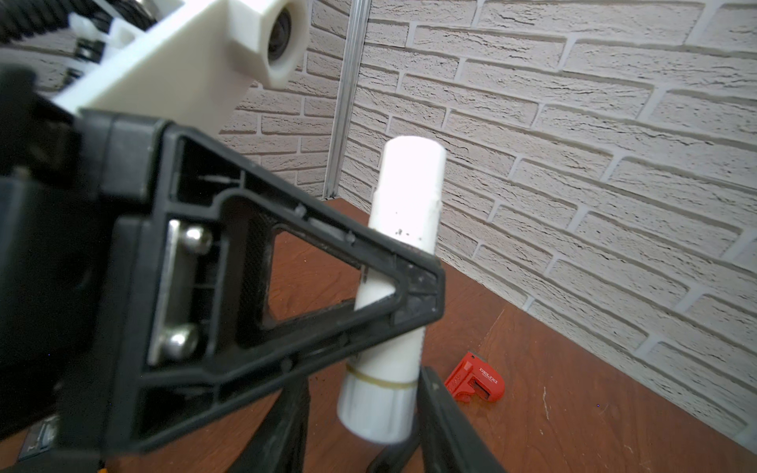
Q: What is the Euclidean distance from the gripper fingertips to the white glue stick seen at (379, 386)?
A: Approximately 1.7 centimetres.
